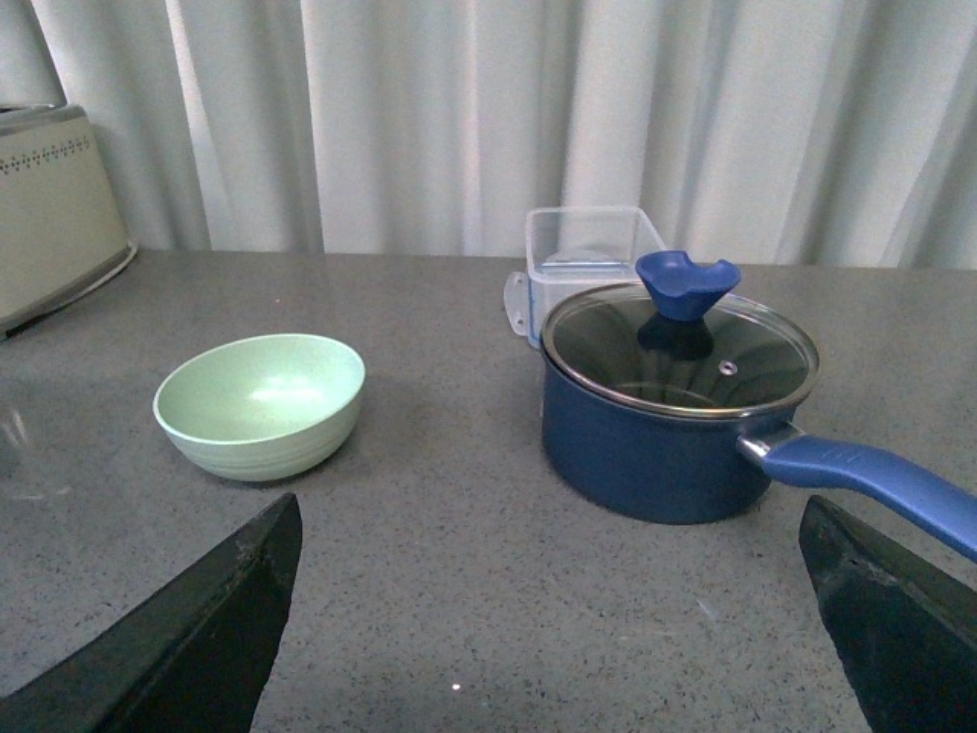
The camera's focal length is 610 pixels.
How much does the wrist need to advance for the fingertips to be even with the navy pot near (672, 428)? Roughly 193mm
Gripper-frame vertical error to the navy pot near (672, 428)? 120mm down
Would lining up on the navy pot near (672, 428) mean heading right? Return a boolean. True
